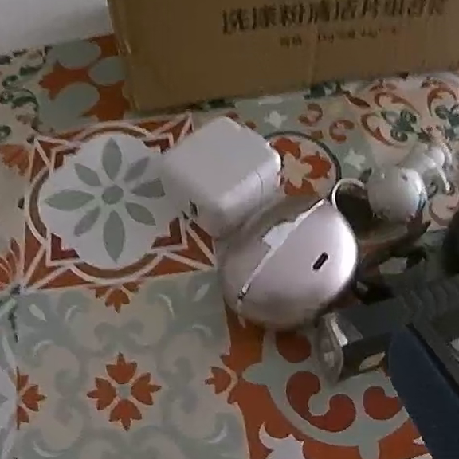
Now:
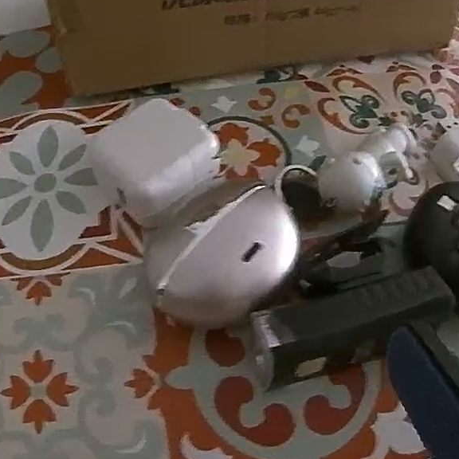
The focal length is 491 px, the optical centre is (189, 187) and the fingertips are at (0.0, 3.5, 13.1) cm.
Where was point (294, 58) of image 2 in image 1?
[337, 74]
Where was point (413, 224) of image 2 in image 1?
[453, 233]
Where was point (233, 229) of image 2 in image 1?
[304, 240]
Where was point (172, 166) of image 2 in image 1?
[243, 183]
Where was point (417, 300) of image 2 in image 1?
out of view
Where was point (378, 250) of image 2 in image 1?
[422, 257]
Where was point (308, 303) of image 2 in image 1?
[366, 306]
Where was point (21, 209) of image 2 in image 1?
[92, 220]
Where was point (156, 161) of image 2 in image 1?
[228, 177]
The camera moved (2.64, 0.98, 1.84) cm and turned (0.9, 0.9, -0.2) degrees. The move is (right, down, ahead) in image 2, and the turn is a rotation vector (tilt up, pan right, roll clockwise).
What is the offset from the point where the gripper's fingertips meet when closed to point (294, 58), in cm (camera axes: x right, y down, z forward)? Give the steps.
Match in image 1: (337, 74)
Lens distortion: too large to triangulate
Estimated depth ≈ 25.8 cm
Right of the camera ≈ 5.7 cm
Down from the camera ≈ -7.1 cm
From the fingertips = (right, down, depth) − fingertips = (5.7, -7.1, 25.8) − (0.0, 3.5, 13.1) = (5.7, -10.6, 12.7) cm
Would the fingertips close on that exact spot? no
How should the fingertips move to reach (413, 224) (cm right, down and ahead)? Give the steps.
Match in image 1: (453, 233)
Lens distortion: too large to triangulate
Estimated depth ≈ 17.7 cm
Right of the camera ≈ 8.8 cm
Down from the camera ≈ 1.4 cm
From the fingertips = (right, down, depth) − fingertips = (8.8, 1.4, 17.7) − (0.0, 3.5, 13.1) = (8.8, -2.1, 4.6) cm
Would the fingertips close on that exact spot? no
